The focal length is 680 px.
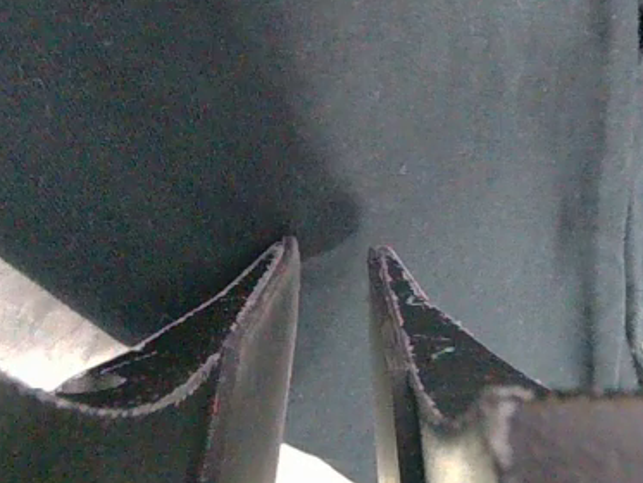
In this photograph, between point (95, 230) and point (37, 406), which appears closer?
point (37, 406)

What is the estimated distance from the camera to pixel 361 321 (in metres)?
0.10

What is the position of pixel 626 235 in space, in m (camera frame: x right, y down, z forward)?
(0.115, -0.002, 0.249)

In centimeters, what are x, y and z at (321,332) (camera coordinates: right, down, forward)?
(0.0, 1.2, 9.6)

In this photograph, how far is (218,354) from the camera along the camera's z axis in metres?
0.09

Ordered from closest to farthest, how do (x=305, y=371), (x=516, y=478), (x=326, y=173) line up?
(x=516, y=478)
(x=305, y=371)
(x=326, y=173)

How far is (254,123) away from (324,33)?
0.02m

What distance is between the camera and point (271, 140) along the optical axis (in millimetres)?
126

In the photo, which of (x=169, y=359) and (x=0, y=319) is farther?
(x=0, y=319)

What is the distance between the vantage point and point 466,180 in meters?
0.17

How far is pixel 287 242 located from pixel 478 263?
8.4 cm

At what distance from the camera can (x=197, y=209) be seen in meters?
0.12

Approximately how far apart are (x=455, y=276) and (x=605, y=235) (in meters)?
0.07

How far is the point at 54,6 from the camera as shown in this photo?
0.305 feet

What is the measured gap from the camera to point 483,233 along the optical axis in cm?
19.3

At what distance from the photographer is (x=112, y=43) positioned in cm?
10.1

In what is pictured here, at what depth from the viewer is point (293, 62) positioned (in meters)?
0.12

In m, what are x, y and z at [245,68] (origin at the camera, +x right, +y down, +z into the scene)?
(-0.013, -0.030, 0.116)

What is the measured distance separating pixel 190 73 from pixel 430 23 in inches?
2.12

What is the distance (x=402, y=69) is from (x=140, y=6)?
0.06 m

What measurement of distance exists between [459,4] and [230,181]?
0.06 metres

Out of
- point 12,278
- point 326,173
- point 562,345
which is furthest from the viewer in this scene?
point 562,345

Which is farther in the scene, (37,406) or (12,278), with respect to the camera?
(12,278)
